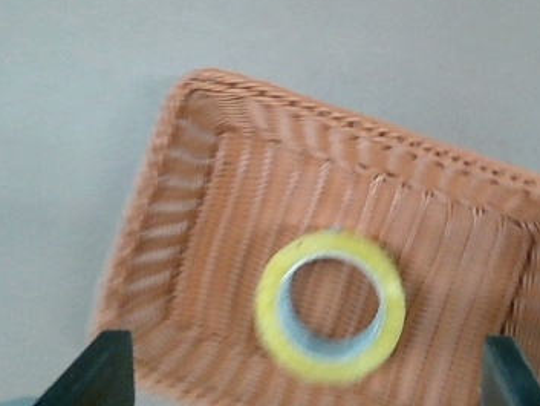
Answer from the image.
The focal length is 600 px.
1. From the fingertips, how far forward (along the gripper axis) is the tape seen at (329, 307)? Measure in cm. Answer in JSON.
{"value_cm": 32.4}
